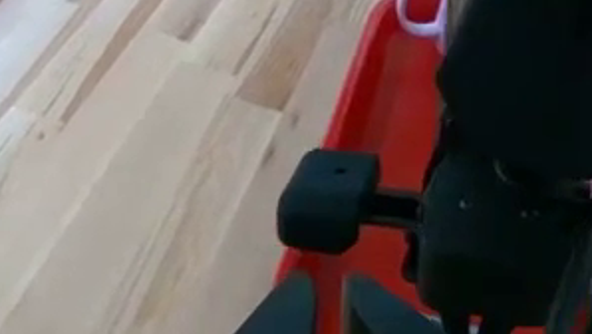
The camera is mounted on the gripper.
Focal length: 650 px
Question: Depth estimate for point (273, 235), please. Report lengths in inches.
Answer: 15.9 inches

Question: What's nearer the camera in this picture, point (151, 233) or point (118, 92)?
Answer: point (151, 233)

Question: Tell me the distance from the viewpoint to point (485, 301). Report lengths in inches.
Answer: 9.0 inches

